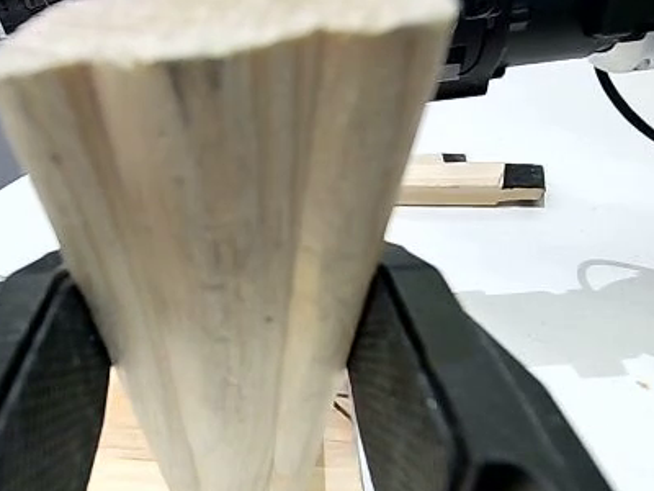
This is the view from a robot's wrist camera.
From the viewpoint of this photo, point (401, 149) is 6 centimeters away.
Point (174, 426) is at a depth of 9 centimeters.
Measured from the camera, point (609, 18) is 21 centimeters away.
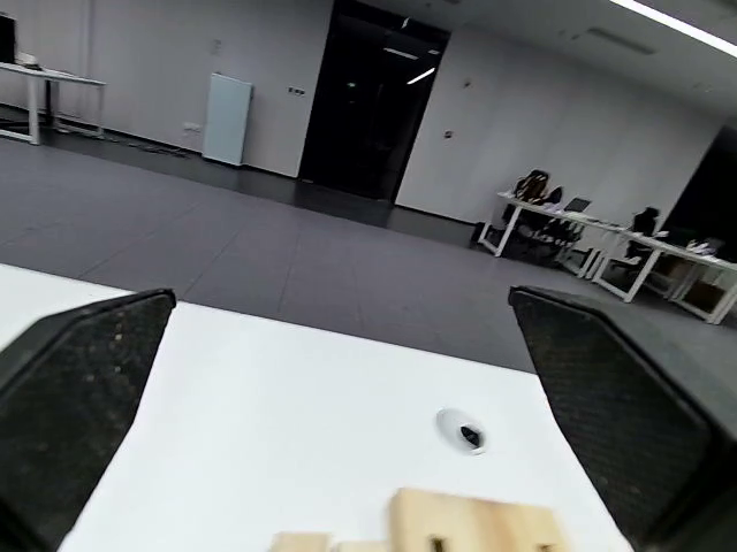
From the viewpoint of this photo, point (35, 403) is 5 centimeters away.
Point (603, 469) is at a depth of 6 centimeters.
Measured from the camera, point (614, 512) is 6 centimeters away.
